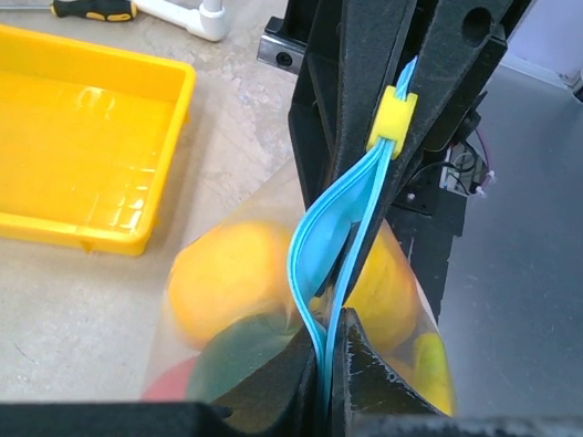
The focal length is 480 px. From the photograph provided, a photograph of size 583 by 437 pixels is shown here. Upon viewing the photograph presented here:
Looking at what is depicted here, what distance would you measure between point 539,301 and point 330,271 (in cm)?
53.3

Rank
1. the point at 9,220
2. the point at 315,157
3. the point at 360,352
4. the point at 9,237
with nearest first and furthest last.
the point at 360,352 < the point at 315,157 < the point at 9,220 < the point at 9,237

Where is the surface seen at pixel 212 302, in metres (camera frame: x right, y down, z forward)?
(-0.029, 0.032, 0.185)

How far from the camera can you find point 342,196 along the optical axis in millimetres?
119

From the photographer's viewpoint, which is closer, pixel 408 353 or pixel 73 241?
pixel 408 353

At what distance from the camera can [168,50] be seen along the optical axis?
693 millimetres

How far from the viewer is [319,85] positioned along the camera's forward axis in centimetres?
15.0

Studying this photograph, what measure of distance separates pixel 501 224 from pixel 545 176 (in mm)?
129

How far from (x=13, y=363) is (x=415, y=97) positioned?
0.477m

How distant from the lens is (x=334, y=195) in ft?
0.387

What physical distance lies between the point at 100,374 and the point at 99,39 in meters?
0.450

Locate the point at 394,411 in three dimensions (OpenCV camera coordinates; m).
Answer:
(0.016, 0.030, 0.071)

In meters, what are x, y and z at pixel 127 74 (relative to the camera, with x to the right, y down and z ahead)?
(-0.194, -0.172, 0.611)

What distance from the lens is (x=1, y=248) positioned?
0.521 m

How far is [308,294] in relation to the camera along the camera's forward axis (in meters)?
0.118

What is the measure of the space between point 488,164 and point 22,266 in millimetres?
580

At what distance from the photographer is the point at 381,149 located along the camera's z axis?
11.7cm

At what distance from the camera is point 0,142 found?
1.916 ft

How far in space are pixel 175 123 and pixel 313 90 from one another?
40.9 centimetres

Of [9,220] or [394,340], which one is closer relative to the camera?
[394,340]

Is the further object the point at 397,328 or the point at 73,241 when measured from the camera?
the point at 73,241

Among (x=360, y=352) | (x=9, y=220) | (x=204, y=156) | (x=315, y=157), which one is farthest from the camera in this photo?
(x=204, y=156)

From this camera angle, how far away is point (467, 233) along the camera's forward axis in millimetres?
592
